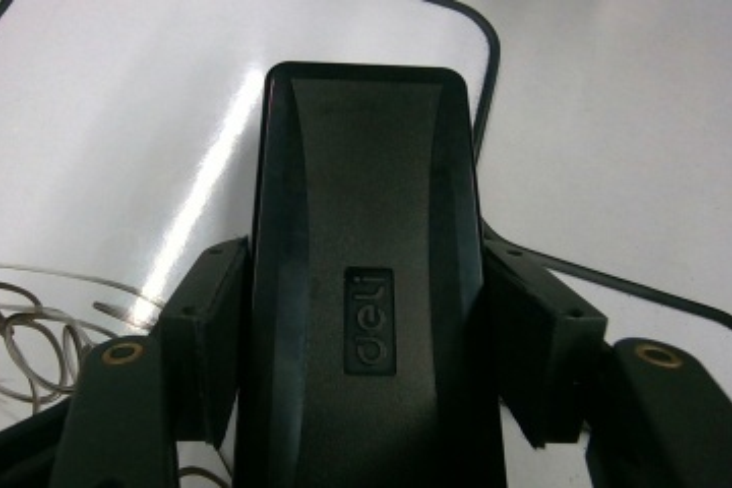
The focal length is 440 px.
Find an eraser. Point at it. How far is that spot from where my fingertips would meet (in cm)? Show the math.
Where the fingertips would meet: pixel (359, 273), depth ≈ 11.4 cm
Eraser: pixel (362, 295), depth ≈ 7.8 cm
Forward = object depth − fingertip depth = 7.8 − 11.4 = -3.6 cm
Right of the fingertips ≈ -0.2 cm
Down from the fingertips ≈ 0.2 cm
Distance = √(forward² + right² + down²) = √((-3.6)² + (-0.2)² + 0.2²) = 3.6 cm
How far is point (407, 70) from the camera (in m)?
0.093
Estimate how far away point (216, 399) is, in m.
0.069
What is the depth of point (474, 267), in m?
0.081
